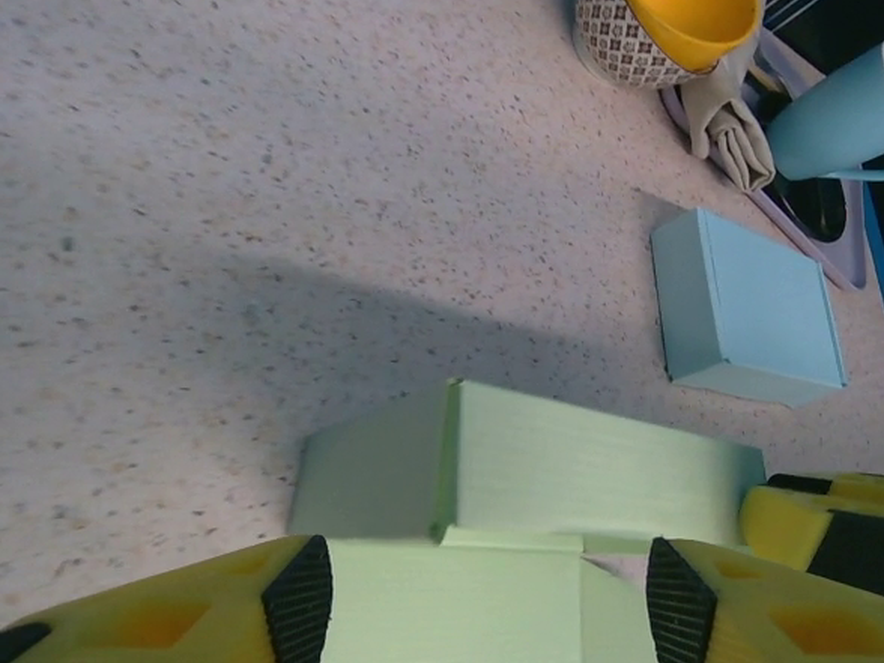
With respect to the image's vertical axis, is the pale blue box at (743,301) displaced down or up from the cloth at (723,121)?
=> Down.
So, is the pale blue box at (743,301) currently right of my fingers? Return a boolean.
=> True
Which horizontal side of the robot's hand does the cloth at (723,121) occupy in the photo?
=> Right.
